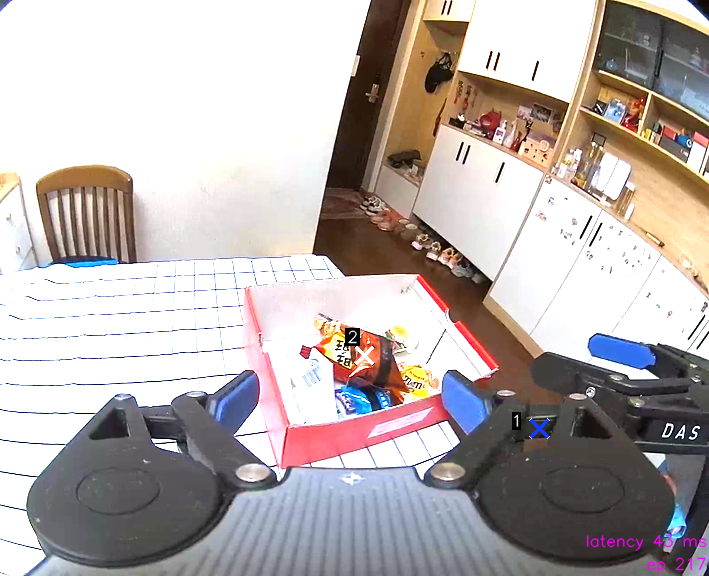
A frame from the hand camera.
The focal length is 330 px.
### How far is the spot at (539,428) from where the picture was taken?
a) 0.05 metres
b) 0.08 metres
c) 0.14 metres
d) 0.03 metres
b

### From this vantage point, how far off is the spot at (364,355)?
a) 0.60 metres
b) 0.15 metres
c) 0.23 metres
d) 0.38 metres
d

